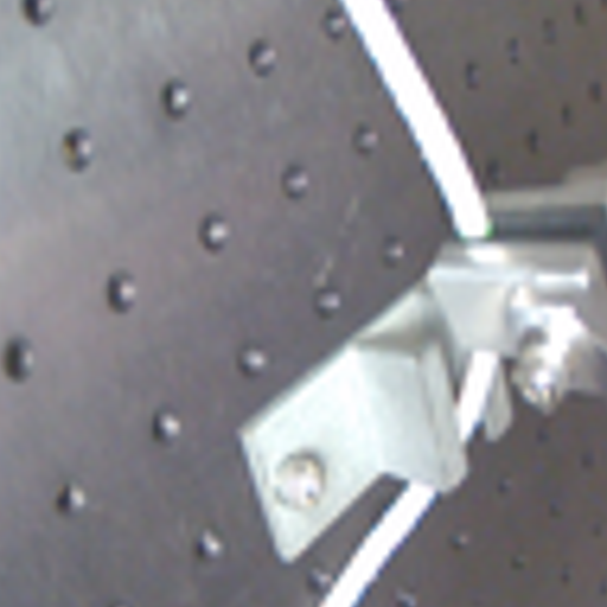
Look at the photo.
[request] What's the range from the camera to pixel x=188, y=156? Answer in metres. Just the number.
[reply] 0.148
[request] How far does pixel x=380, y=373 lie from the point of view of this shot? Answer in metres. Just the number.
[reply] 0.167
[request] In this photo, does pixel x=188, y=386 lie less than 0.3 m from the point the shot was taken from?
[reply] yes
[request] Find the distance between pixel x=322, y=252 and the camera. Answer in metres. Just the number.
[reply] 0.170
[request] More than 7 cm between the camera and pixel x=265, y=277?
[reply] yes
